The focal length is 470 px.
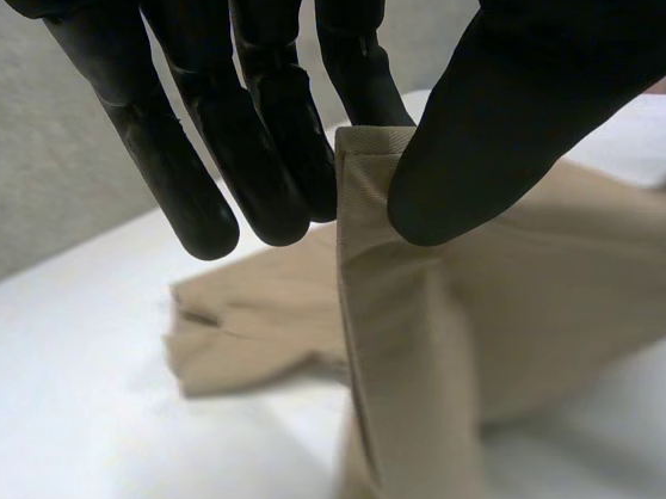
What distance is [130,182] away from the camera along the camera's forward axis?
0.78 metres

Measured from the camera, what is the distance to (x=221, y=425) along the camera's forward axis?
41.0cm

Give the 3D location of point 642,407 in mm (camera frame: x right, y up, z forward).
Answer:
(219, -112, 329)

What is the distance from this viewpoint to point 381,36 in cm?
101.2

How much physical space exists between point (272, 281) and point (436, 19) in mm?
857

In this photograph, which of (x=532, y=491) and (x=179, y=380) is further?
(x=179, y=380)

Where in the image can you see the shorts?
(368, 197)

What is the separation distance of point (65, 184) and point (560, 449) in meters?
0.74

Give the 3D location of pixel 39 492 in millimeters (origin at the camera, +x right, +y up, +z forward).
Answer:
(-255, -211, 403)

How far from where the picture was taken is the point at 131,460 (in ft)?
1.33

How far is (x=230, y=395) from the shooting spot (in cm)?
43.2

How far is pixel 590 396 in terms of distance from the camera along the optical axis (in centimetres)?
34.2

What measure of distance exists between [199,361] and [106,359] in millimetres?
126

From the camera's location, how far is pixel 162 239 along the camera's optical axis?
2.333ft

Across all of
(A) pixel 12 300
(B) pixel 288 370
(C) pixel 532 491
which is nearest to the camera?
(C) pixel 532 491

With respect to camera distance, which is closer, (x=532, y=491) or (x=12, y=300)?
(x=532, y=491)

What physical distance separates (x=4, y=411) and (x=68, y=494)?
5.88 inches

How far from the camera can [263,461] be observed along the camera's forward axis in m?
0.37
